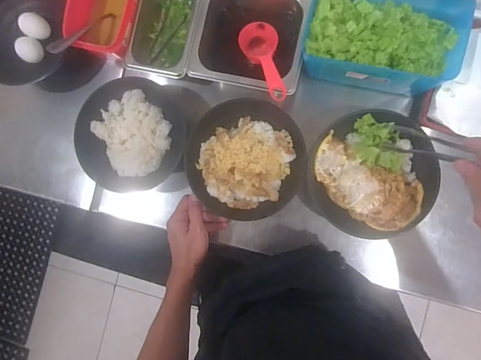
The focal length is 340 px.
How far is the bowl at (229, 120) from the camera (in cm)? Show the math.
Edges: (184, 159), (307, 159)
Real size ≈ 19.9 cm
Size in pixels = 307 − 184 = 123 px
Distance from the camera = focal length × real size ÷ size in pixels = 340 × 19.9 ÷ 123 = 55.0 cm
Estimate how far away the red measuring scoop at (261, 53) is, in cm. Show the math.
Edges: (242, 28), (285, 97)
Real size ≈ 12.9 cm
Size in pixels = √((285 − 242)² + (97 − 28)²) = 81 px
Distance from the camera = focal length × real size ÷ size in pixels = 340 × 12.9 ÷ 81 = 54.1 cm
